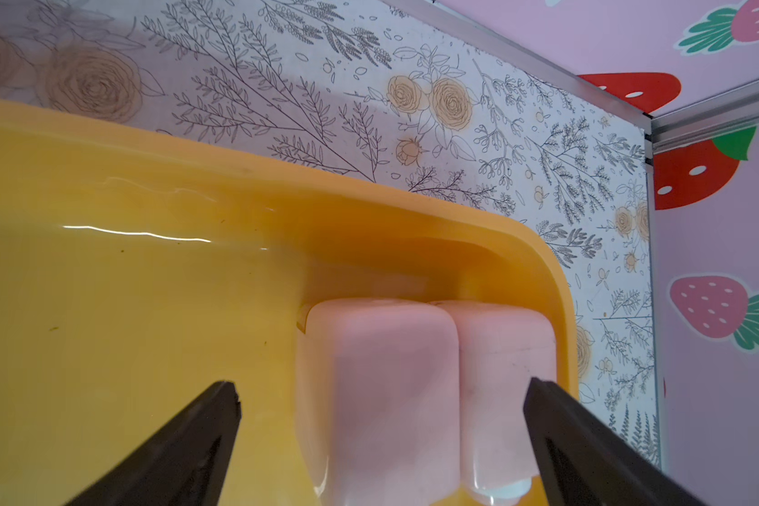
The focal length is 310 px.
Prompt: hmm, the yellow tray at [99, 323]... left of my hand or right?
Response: Left.

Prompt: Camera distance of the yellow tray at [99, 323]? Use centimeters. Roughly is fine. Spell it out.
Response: Fourteen centimetres.

